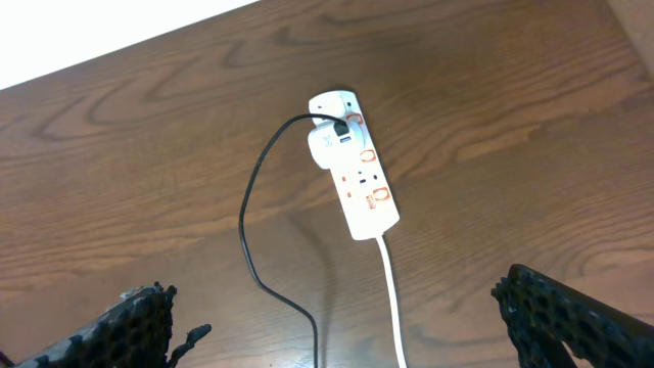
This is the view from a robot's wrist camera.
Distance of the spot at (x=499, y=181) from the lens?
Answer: 0.438 m.
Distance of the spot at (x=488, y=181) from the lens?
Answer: 0.439 m.
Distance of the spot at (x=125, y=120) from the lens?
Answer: 0.522 m.
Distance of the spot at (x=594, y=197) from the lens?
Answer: 0.420 m.
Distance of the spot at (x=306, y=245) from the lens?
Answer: 0.449 m.
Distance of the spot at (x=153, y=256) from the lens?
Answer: 0.471 m.
